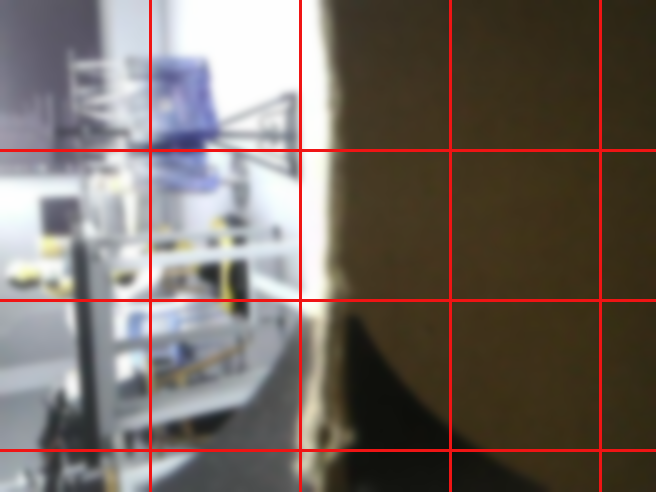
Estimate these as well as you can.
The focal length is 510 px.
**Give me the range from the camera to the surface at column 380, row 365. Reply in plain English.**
Depth: 9 cm.

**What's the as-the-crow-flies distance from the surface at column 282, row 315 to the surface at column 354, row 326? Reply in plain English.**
Just about 309 cm.

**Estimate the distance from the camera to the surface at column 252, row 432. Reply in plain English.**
Approximately 7 cm.

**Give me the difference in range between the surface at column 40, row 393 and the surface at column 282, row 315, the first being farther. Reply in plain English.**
By about 205 cm.

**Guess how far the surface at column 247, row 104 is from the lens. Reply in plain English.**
I'd say 327 cm.

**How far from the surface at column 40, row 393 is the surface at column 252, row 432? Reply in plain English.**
609 cm or so.

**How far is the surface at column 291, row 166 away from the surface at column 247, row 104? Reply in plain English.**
Around 66 cm.

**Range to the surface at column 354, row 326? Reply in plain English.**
11 cm from the camera.

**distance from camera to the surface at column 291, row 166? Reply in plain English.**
Roughly 290 cm.

